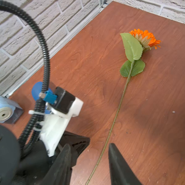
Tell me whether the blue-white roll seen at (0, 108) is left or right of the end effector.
left
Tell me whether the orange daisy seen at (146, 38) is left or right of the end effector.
right
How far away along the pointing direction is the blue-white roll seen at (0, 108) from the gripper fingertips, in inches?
7.3 in
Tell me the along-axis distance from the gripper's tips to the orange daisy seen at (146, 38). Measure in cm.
28.3 cm
